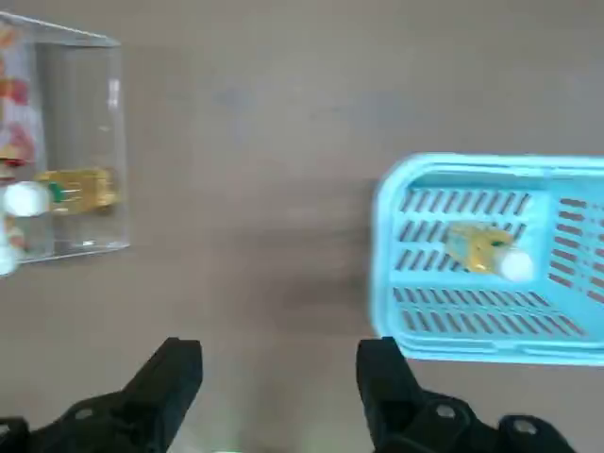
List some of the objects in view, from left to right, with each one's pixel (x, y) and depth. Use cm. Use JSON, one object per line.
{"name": "yellow bottle white cap", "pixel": [24, 198], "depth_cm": 41.7}
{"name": "clear plastic box", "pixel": [75, 88], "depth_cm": 54.9}
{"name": "blue plastic basket", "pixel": [434, 309], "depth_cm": 50.8}
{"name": "yellow bottle white cap", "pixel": [514, 265], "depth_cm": 41.8}

